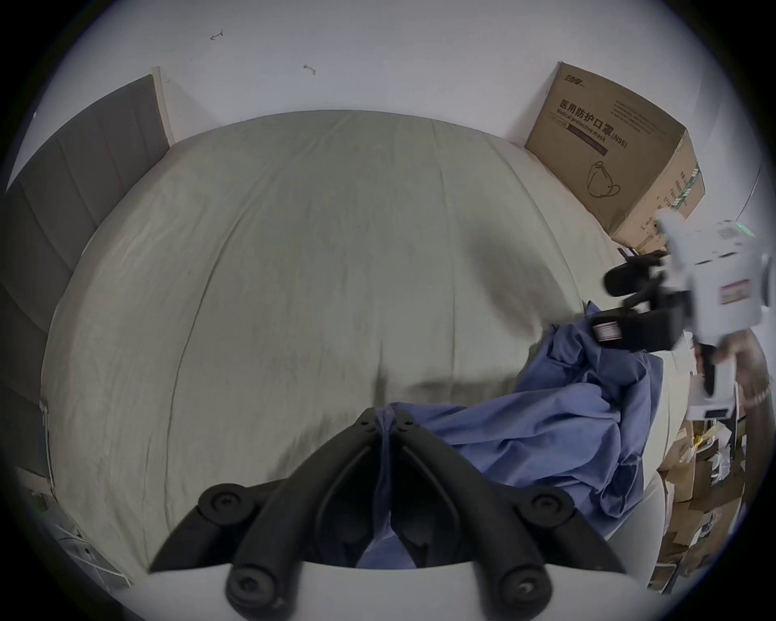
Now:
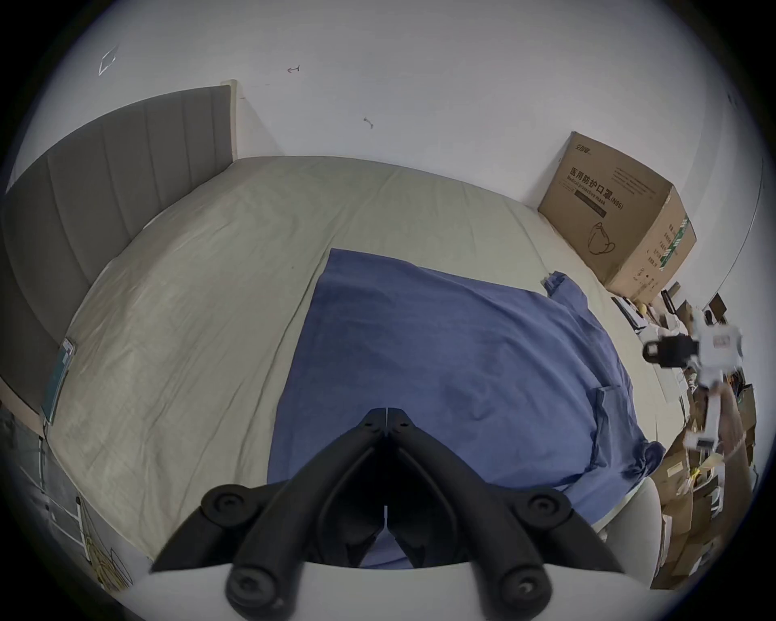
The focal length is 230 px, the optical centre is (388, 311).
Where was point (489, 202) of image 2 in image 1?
[465, 140]
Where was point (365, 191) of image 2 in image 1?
[301, 144]
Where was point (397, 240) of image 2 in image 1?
[330, 200]
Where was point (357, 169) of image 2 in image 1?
[298, 122]
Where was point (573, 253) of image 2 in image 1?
[571, 195]
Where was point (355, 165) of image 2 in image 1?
[298, 119]
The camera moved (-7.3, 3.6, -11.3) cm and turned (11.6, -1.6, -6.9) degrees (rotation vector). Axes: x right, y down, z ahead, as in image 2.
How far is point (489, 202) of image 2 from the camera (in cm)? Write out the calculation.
Match in image 1: (465, 140)
Lens distortion: too large to triangulate
Estimated depth ≈ 75.6 cm
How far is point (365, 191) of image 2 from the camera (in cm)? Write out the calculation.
Match in image 1: (301, 144)
Lens distortion: too large to triangulate
Estimated depth ≈ 56.7 cm
